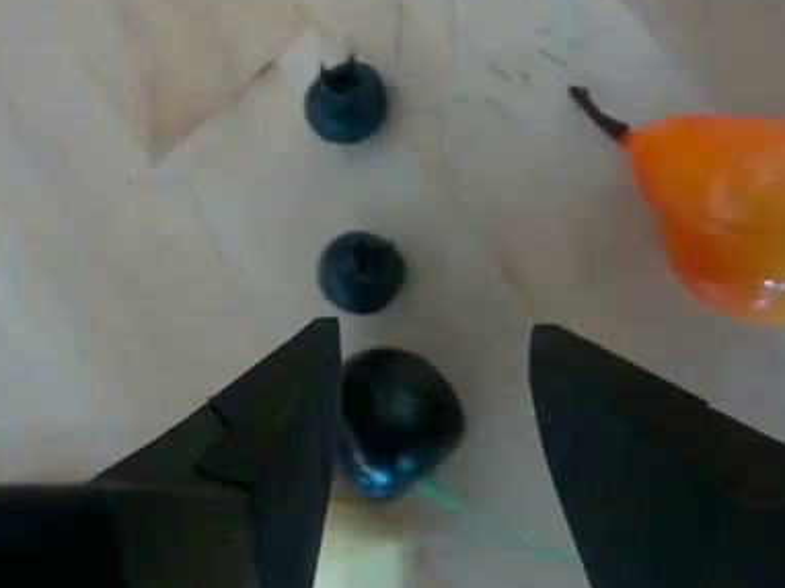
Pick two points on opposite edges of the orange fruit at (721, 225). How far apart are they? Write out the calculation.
Real size ≈ 2.7 cm
Edges: (710, 305), (738, 118)
Size in the image = √((738 − 710)² + (305 − 118)²) = 189 px
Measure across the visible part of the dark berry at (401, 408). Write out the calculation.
Real size ≈ 2.4 cm
Edges: (401, 350), (401, 492)
Size in the image = 492 − 350 = 142 px
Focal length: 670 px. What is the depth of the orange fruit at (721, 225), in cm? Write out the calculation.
Distance = focal length × real size / size in the image = 670 × 2.7 / 189 = 9.6 cm
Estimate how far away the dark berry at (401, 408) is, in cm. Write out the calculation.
Distance = focal length × real size / size in the image = 670 × 2.4 / 142 = 11.3 cm
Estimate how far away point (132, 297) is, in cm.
13.8
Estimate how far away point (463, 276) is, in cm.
12.2
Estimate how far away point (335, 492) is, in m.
0.122
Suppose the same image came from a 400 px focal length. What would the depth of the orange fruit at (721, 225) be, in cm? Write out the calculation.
Distance = focal length × real size / size in the image = 400 × 2.7 / 189 = 5.7 cm
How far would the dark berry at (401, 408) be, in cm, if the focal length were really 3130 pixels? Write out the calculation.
Distance = focal length × real size / size in the image = 3130 × 2.4 / 142 = 52.9 cm
